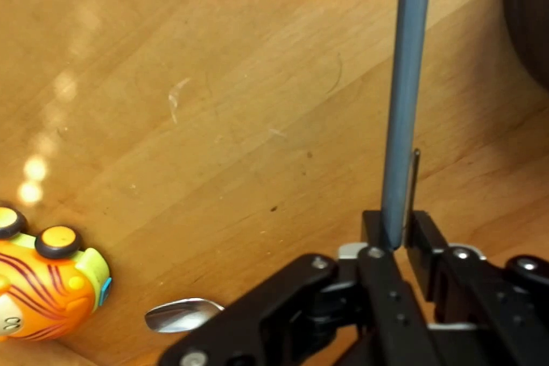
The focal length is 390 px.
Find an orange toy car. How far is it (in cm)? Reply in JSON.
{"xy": [34, 285], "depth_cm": 28.4}
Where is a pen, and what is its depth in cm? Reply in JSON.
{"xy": [404, 97], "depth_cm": 13.8}
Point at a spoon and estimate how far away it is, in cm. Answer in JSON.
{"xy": [184, 315], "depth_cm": 35.4}
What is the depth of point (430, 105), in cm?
24.5
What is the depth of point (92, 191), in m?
0.30
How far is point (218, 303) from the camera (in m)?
0.36
